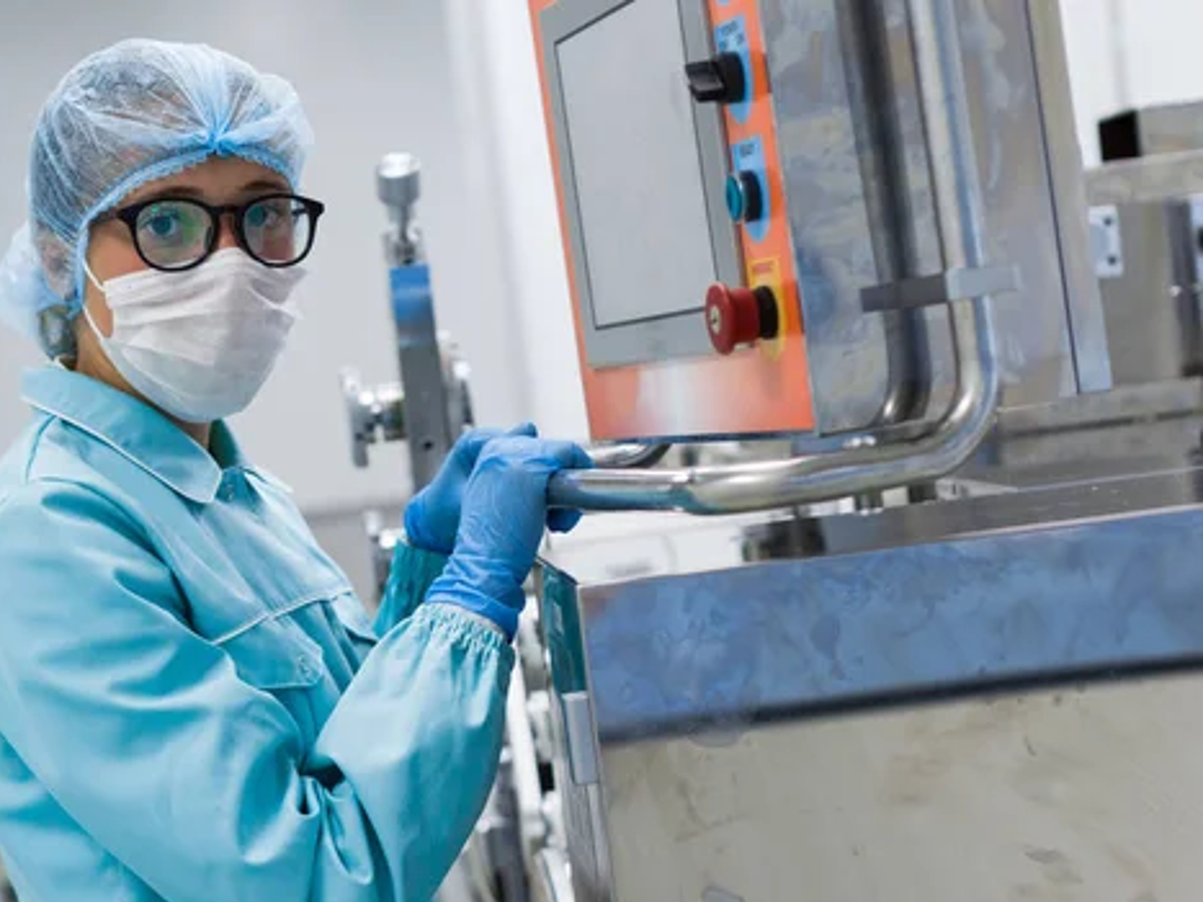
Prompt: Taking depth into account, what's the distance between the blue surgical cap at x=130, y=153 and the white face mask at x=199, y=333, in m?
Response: The white face mask at x=199, y=333 lies at a distance from the blue surgical cap at x=130, y=153 of about 0.13 m.

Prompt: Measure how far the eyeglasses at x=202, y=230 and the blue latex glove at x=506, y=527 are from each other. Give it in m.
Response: In the real scene, the eyeglasses at x=202, y=230 and the blue latex glove at x=506, y=527 are separated by 0.32 m, point to point.

